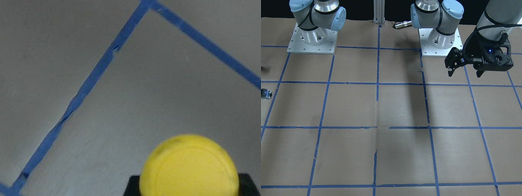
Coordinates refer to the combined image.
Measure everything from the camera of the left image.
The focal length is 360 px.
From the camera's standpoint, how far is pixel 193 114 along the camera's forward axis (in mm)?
379

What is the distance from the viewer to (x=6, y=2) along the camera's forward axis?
34.8 cm

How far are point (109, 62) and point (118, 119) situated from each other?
60mm

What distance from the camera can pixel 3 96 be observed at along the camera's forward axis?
1.204 ft

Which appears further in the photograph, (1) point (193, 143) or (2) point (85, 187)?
(2) point (85, 187)

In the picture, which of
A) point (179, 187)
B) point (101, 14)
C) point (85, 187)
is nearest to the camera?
point (179, 187)

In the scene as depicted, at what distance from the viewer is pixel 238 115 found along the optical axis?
1.253 feet

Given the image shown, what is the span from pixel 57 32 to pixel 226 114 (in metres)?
0.194

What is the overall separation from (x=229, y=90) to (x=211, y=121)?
0.037 metres

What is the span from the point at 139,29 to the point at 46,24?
3.57 inches

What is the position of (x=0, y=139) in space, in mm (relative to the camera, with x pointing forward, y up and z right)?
(376, -41, -129)

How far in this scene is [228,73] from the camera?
0.372m

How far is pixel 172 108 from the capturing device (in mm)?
377

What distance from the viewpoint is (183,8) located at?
355 mm

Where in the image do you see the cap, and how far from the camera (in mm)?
(192,187), 142 mm

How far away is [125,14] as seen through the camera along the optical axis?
13.96 inches

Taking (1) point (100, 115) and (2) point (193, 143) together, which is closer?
(2) point (193, 143)

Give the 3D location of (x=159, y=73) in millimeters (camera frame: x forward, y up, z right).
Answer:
(369, 25, 30)
